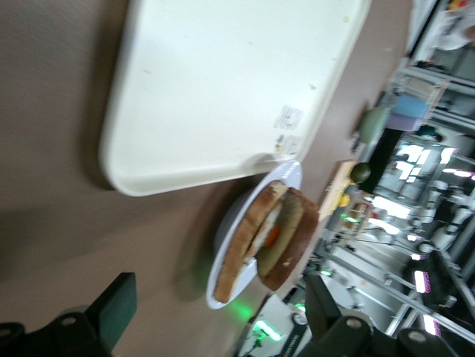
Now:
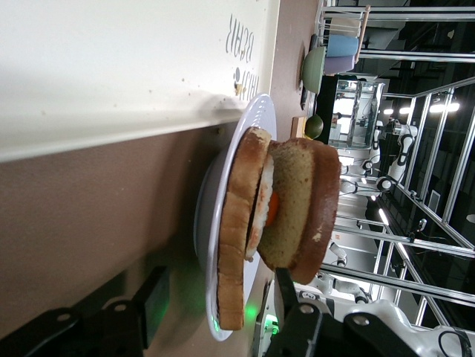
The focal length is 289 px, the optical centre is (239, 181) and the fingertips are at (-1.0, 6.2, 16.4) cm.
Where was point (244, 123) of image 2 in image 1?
[269, 177]
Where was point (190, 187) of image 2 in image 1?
[223, 206]
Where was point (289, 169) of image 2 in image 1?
[290, 215]
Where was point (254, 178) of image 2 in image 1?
[261, 216]
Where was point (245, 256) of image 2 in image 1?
[242, 260]
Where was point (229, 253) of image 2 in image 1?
[233, 255]
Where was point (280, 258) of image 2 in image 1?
[264, 269]
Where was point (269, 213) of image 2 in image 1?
[268, 239]
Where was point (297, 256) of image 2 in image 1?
[272, 271]
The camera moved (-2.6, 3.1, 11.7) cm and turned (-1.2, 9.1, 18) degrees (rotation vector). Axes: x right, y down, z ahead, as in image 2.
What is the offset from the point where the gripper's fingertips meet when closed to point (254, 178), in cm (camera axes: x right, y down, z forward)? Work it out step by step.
Match in image 1: (261, 216)
Lens distortion: small
With the camera's turn undone = (261, 216) rotated by (1.2, -9.1, -18) degrees = (225, 209)
Disparity in y = 209 - 178 = 31 px
Pixels from centre = 209 - 181 = 28 px
Depth = (focal length * move down - pixels from centre * move ahead) / disparity = (289 * 3.1 - 28 * 11.7) / 31 = (895.9 - 327.6) / 31 = 568.3 / 31 = 18.3 cm
Right of the camera = (x - centre x) * depth / focal length = (254 - 239) * 18.3 / 289 = 0.9 cm
Down from the camera = (y - centre y) * depth / focal length = (178 - 181) * 18.3 / 289 = -0.2 cm
From the fingertips = (right, down, depth) - fingertips = (0.9, -0.2, 18.3) - (-1.0, 6.2, 16.4) = (1.9, -6.4, 1.9) cm
Between the fingers? no
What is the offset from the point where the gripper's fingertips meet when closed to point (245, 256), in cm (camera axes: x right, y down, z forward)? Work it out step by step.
Match in image 1: (242, 260)
Lens distortion: small
With the camera's turn undone = (242, 260) rotated by (1.2, -9.1, -18) degrees = (220, 256)
Disparity in x = 220 - 245 = -25 px
Pixels from centre = 220 - 239 = -19 px
Depth = (focal length * move right - pixels from centre * move ahead) / disparity = (289 * (-2.6) - (-19) * 11.7) / (-25) = (-751.4 - (-222.3)) / (-25) = -529.1 / (-25) = 21.2 cm
Right of the camera = (x - centre x) * depth / focal length = (245 - 239) * 21.2 / 289 = 0.4 cm
Down from the camera = (y - centre y) * depth / focal length = (256 - 181) * 21.2 / 289 = 5.5 cm
From the fingertips = (right, down, depth) - fingertips = (0.4, 5.5, 21.2) - (-1.0, 6.2, 16.4) = (1.4, -0.7, 4.8) cm
Between the fingers? no
